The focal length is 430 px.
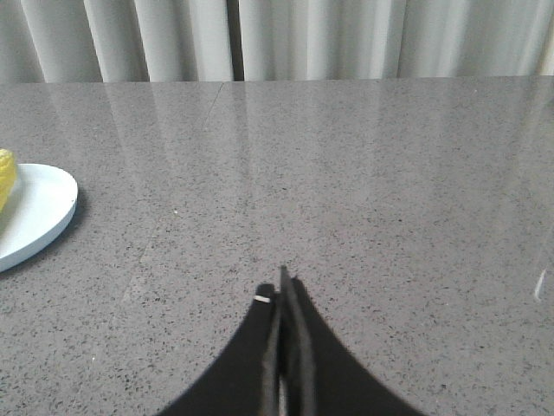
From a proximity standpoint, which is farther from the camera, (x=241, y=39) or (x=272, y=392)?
(x=241, y=39)

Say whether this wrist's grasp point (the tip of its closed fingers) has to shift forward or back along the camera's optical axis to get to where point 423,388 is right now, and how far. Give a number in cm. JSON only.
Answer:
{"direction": "forward", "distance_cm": 15.1}

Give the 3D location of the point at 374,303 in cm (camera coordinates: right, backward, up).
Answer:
(7.6, -32.4, -8.0)

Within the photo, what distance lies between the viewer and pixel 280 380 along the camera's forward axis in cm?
9.0

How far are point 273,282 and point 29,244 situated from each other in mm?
212

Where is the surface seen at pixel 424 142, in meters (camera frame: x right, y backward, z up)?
(0.189, -0.539, 0.070)

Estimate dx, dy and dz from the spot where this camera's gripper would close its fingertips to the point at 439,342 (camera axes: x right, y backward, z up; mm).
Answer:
(110, -177, -67)

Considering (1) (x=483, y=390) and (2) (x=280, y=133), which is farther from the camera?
(2) (x=280, y=133)

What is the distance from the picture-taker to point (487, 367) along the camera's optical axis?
10.93 inches

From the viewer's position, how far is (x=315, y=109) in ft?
2.113

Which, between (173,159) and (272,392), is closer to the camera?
(272,392)

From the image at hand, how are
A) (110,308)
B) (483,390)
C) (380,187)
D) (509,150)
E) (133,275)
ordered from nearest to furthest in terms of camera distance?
1. (483,390)
2. (110,308)
3. (133,275)
4. (380,187)
5. (509,150)

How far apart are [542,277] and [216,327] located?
258 millimetres

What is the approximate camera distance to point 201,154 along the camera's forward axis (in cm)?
53.5

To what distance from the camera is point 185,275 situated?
0.357 m

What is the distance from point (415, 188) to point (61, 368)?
35.9 centimetres

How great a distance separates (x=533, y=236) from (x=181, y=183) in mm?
352

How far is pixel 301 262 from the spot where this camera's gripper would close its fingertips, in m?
0.251

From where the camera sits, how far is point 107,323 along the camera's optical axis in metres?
0.317

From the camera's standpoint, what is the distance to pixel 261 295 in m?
0.108

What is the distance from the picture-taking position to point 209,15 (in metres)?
0.715

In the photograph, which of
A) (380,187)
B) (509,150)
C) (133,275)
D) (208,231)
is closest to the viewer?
(133,275)

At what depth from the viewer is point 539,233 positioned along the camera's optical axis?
15.21 inches

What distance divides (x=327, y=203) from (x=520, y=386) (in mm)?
226

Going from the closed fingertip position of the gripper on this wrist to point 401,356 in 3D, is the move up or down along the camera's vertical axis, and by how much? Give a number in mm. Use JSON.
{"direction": "down", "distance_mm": 74}

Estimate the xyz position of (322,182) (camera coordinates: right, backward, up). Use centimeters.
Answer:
(5.3, -47.0, 1.7)

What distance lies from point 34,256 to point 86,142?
232 millimetres
